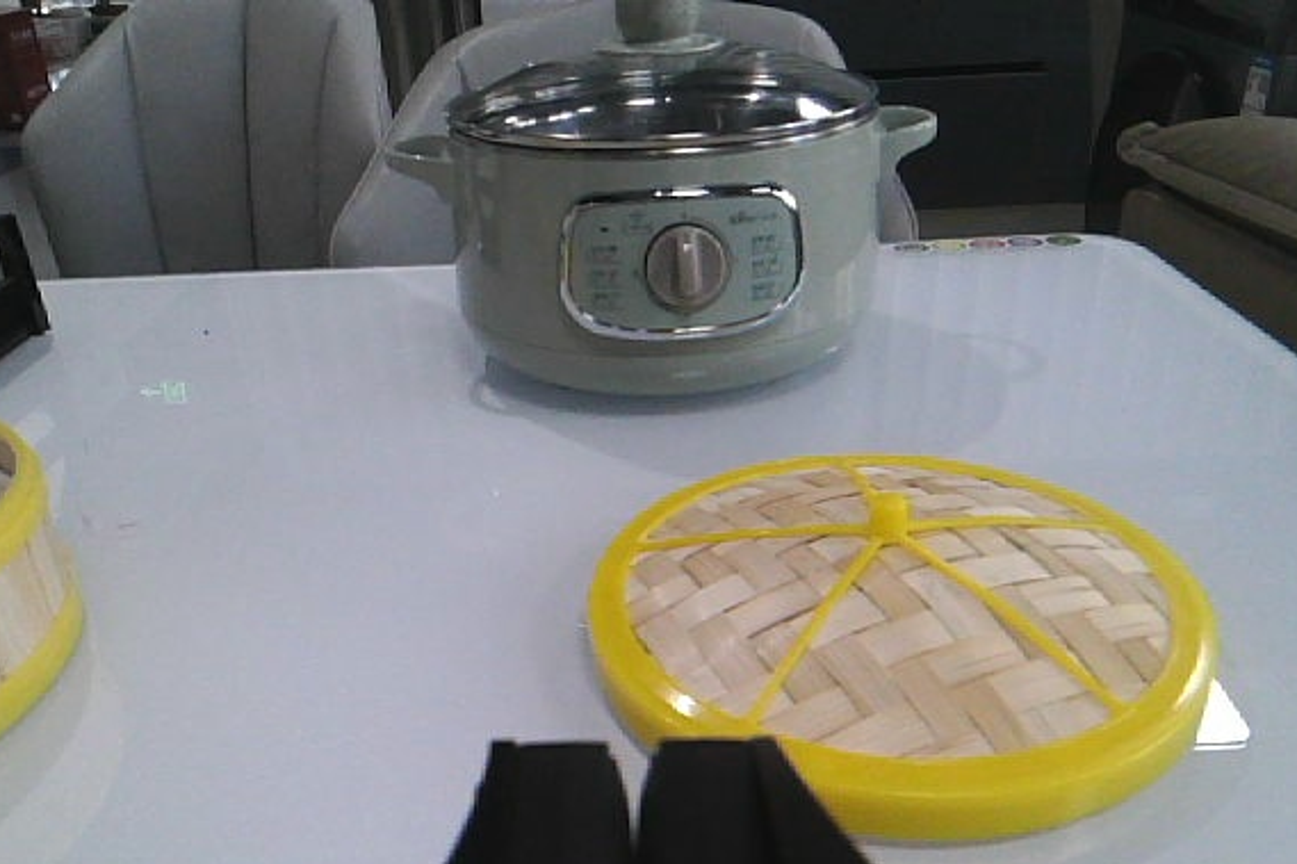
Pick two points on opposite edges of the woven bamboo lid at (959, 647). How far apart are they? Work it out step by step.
Real size: about 20.5 cm
Edges: (596, 647), (1216, 647)
Size in pixels = 1216 - 596 = 620 px
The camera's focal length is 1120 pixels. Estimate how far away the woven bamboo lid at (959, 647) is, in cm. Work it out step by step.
Distance from the camera = focal length * real size / size in pixels = 1120 * 20.5 / 620 = 37.0 cm
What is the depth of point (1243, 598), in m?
0.433
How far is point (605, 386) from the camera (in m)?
0.592
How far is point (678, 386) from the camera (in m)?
0.587
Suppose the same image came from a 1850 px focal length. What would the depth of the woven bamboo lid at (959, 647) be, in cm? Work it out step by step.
Distance from the camera = focal length * real size / size in pixels = 1850 * 20.5 / 620 = 61.2 cm
